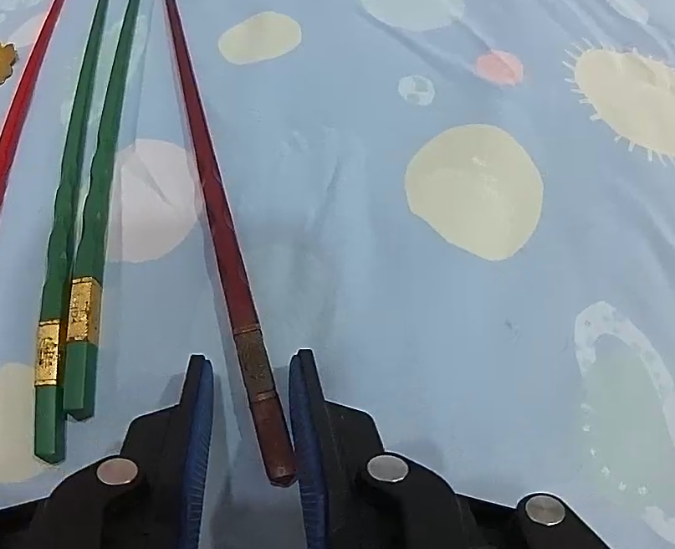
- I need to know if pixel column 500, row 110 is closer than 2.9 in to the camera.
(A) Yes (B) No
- (B)
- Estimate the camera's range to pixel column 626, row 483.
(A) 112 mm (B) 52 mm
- (A)
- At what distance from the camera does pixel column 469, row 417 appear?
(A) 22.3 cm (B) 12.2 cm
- (B)
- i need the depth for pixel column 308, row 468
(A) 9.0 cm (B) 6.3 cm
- (A)
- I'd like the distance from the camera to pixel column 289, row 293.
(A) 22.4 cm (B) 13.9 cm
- (B)
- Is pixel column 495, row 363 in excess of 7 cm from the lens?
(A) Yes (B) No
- (A)
